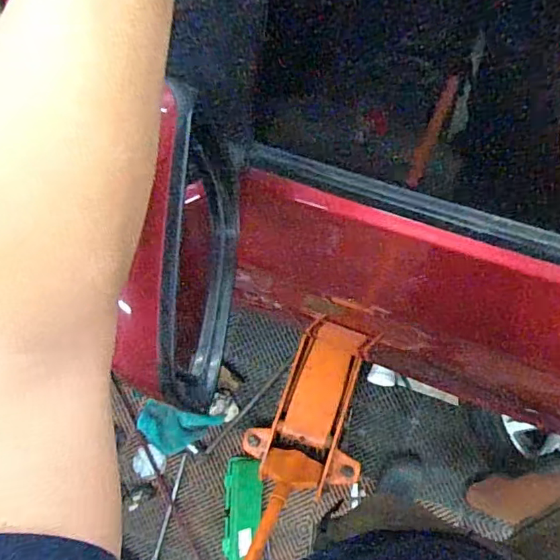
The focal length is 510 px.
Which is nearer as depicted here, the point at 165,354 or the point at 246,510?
the point at 165,354

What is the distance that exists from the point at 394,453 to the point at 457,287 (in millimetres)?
506

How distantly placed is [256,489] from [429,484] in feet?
1.619

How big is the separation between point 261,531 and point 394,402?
52.9cm

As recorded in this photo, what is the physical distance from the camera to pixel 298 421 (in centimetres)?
136.4

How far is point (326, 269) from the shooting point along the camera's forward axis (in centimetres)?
144.6

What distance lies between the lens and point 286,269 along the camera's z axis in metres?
1.473

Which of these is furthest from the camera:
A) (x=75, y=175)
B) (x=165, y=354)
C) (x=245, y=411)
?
(x=245, y=411)

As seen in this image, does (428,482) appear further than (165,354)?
Yes

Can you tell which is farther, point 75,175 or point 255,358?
point 255,358

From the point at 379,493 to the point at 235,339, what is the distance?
2.018 feet

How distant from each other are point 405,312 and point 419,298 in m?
0.056

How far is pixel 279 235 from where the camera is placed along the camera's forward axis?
145.0 centimetres

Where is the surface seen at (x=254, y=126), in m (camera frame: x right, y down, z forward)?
(-0.019, -0.121, 0.439)

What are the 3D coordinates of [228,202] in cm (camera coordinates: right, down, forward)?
(-4.3, -6.4, 45.9)

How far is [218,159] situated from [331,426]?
1.074 metres

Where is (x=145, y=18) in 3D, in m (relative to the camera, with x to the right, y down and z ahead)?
(-0.062, -0.121, 0.268)

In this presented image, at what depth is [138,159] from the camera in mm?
262

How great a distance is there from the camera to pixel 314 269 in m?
1.455

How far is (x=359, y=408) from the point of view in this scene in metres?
1.427

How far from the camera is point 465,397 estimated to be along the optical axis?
1.383 m

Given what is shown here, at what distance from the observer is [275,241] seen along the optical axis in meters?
1.460

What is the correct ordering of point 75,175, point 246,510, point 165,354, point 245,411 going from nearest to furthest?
point 75,175
point 165,354
point 246,510
point 245,411
